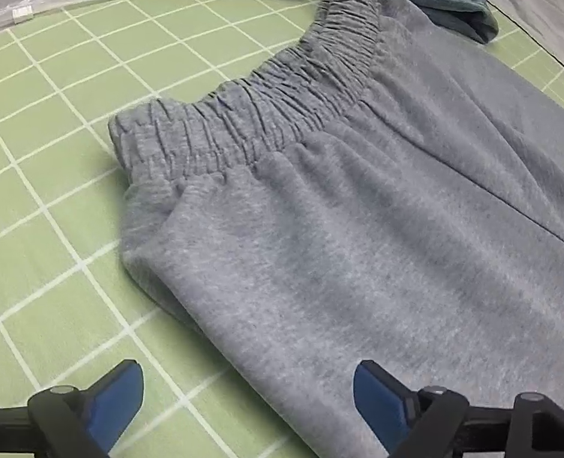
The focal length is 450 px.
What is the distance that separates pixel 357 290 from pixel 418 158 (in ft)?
0.359

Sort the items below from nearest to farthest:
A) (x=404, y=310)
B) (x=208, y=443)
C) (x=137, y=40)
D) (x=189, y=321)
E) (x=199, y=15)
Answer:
(x=208, y=443) → (x=189, y=321) → (x=404, y=310) → (x=137, y=40) → (x=199, y=15)

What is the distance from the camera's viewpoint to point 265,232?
0.217m

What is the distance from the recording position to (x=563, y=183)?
0.271 metres

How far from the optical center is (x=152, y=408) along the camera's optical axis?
16.5 centimetres

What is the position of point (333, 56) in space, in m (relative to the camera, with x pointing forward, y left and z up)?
(0.280, -0.035, 0.114)

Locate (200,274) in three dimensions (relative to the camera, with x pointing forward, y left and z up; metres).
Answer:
(0.183, 0.034, -0.019)

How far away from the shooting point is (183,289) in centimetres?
17.8

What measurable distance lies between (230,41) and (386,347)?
23.4cm

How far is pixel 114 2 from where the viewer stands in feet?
1.016

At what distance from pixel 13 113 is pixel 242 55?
6.23 inches

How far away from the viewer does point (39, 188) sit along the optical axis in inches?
8.10

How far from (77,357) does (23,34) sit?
0.248 m

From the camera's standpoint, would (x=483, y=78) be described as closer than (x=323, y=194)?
No

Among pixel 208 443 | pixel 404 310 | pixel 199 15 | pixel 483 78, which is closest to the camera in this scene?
pixel 208 443

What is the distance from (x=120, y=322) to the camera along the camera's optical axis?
181 millimetres

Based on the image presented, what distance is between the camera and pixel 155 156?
0.212m

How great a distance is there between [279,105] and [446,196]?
112 mm

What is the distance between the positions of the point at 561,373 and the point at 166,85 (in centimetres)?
28.9

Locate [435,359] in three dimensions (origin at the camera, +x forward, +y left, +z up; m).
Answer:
(0.198, -0.074, -0.061)

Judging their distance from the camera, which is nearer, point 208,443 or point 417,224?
point 208,443

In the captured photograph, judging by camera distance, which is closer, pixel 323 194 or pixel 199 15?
pixel 323 194

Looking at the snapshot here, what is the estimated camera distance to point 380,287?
21.4cm
